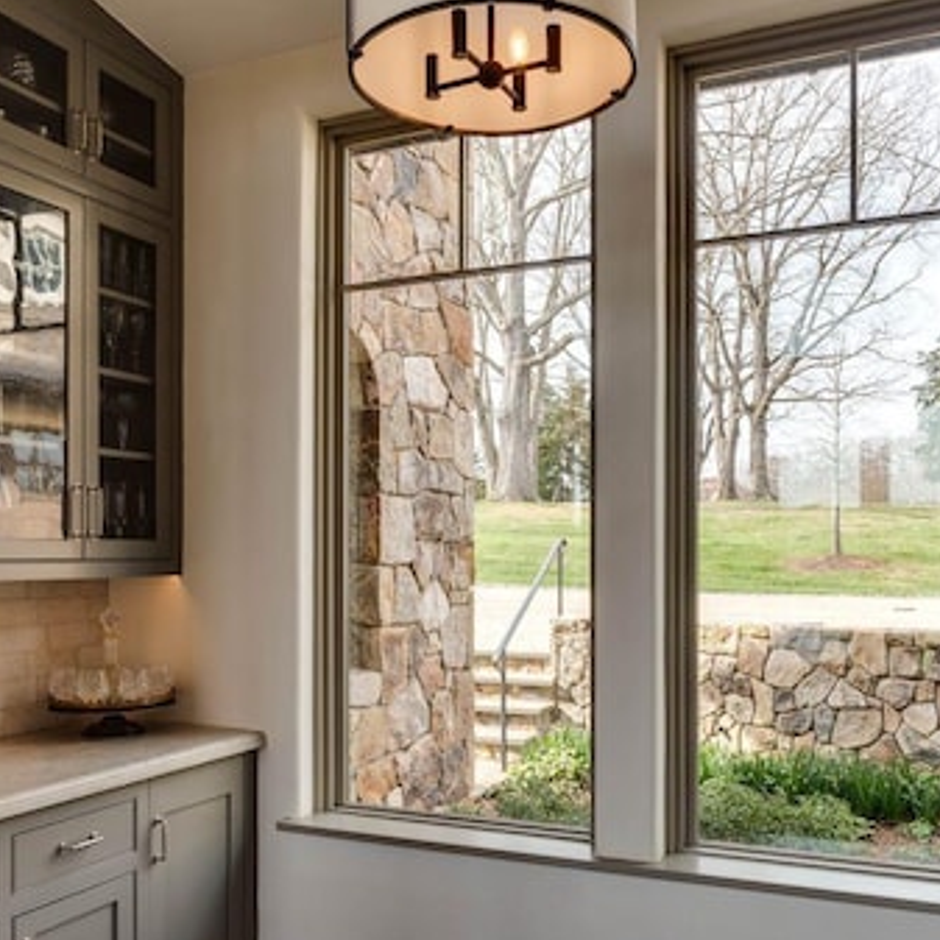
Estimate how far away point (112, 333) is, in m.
3.125
